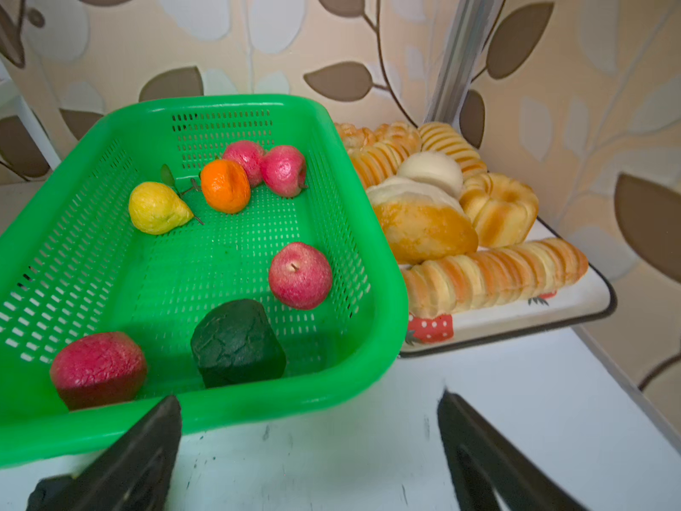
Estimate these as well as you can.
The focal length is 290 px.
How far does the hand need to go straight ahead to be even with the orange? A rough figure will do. ~261 millimeters
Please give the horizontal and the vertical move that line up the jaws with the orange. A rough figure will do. 94 millimeters to the left, 0 millimeters up
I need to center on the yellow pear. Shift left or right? left
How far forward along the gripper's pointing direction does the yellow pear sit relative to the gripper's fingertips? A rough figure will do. ~231 millimeters
